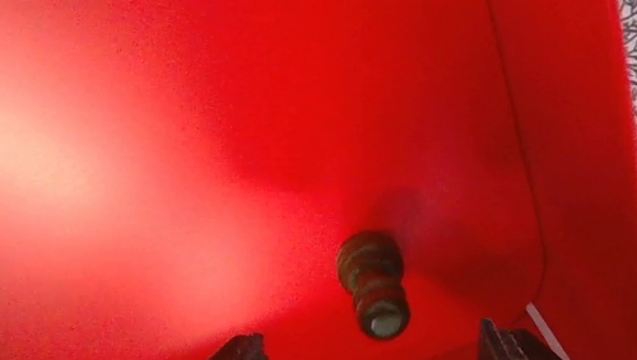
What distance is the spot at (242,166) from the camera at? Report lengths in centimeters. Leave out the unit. 12.5
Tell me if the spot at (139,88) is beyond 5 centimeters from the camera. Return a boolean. True
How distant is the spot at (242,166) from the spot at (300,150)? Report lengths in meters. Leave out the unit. 0.013
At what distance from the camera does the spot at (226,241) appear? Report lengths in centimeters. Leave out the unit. 13.1
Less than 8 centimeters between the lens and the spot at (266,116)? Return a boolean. False
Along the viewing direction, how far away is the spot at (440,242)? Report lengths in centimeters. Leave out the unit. 13.4
